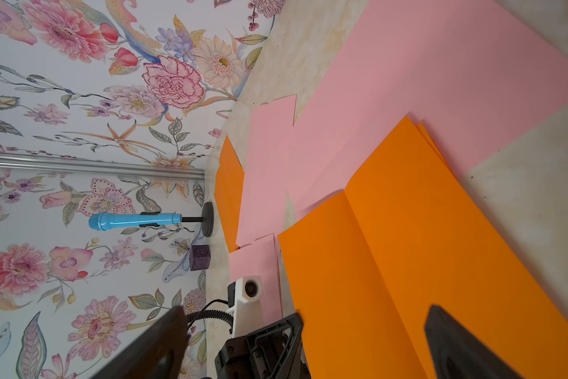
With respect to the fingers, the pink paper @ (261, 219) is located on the left.
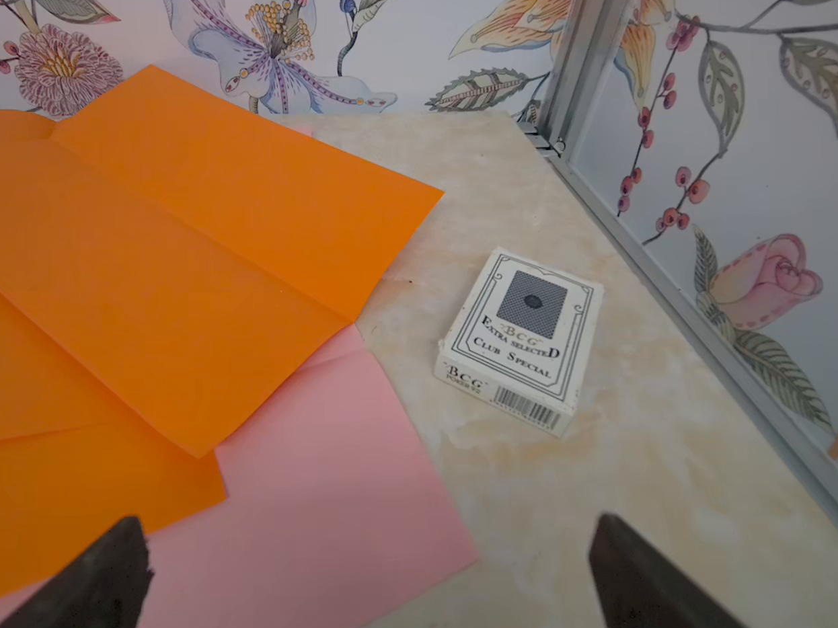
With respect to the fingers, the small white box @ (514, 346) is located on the right.
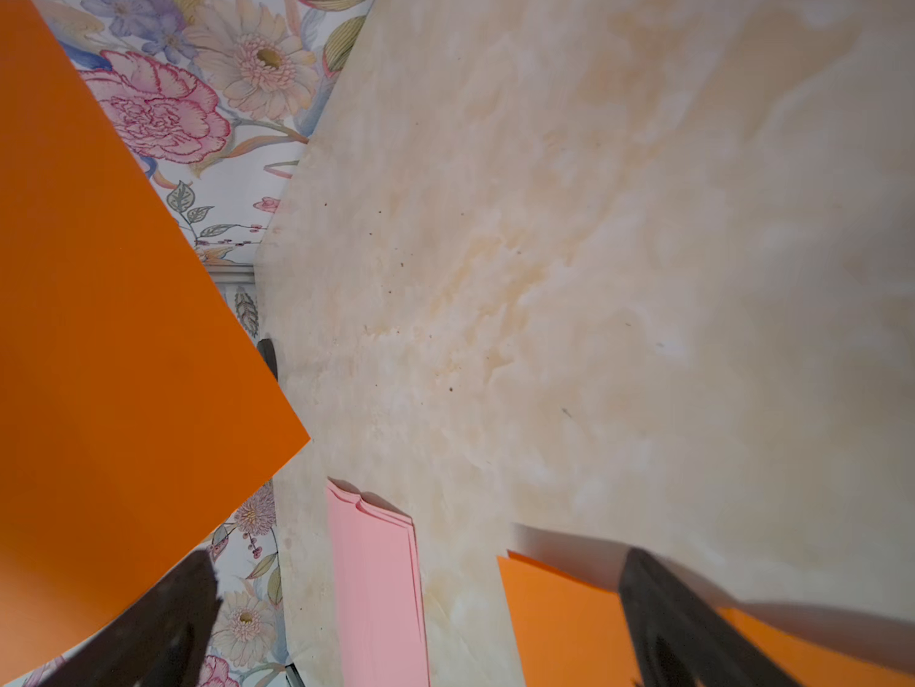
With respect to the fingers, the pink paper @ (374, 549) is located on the left.
